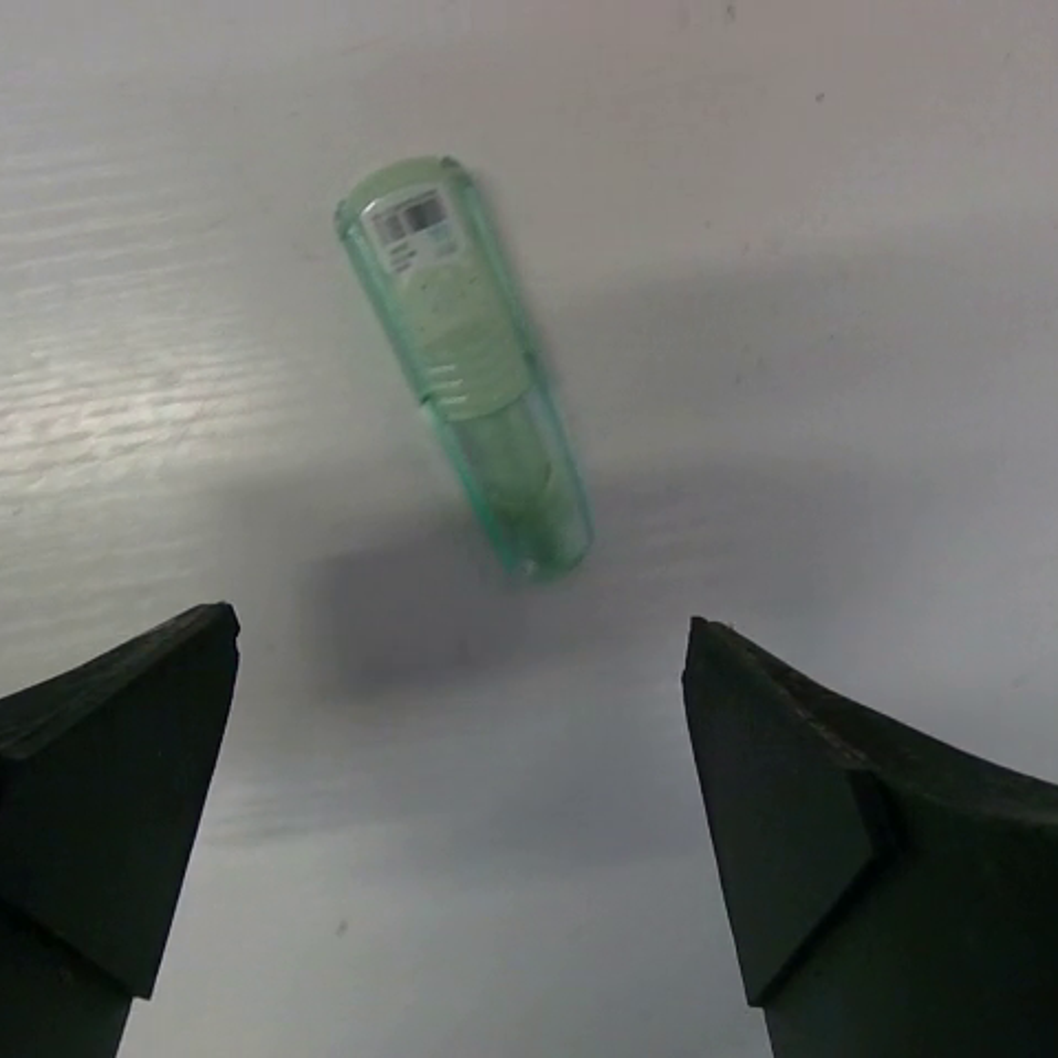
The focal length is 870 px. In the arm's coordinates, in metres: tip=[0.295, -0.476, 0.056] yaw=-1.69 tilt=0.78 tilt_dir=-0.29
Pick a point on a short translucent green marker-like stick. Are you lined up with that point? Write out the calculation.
Short translucent green marker-like stick: at (463, 364)
Where the gripper would land if it went straight down: (435, 597)
Error right in the image ≈ 0.005 m
Error up in the image ≈ 0.048 m
Image right, in the arm's axes = (cos(yaw), sin(yaw)) = (cos(-1.69), sin(-1.69)) = (-0.119, -0.993)
Image up, in the arm's axes = (-sin(yaw), cos(yaw)) = (0.993, -0.119)
Move = error right * image right + error up * image up = 0.005 * (-0.119, -0.993) + 0.048 * (0.993, -0.119) = (0.047, -0.011) m
New position = tip + move = (0.295, -0.476) + (0.047, -0.011) = (0.342, -0.487) m
Distance to move = sqrt(0.047^2 + (-0.011)^2) = 0.048 m
Lined up (within 0.02 m)? 0.048 >= 0.02, so no
